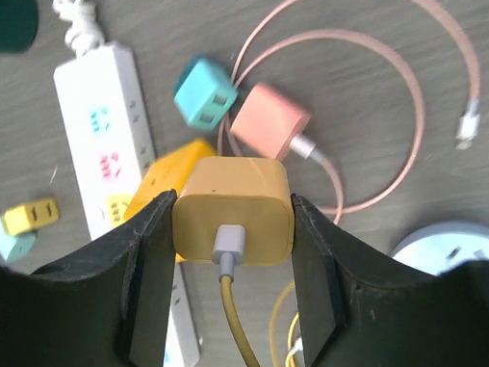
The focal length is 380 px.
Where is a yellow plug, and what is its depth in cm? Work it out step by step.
Pixel: (31, 216)
Edge pixels: (26, 204), (34, 229)
Span in the image = sqrt((34 - 26)^2 + (229 - 204)^2) = 26 px
Actual span: about 2.8 cm
Depth = focal length * actual span / span in the image = 380 * 2.8 / 26 = 40.9 cm
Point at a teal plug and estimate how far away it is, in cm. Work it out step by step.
Pixel: (204, 92)
Edge pixels: (185, 120), (222, 67)
Span in the image = sqrt((222 - 185)^2 + (120 - 67)^2) = 65 px
Actual span: about 5.0 cm
Depth = focal length * actual span / span in the image = 380 * 5.0 / 65 = 29.2 cm
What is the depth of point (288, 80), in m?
0.283
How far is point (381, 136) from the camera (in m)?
0.258
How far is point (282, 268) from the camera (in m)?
0.305
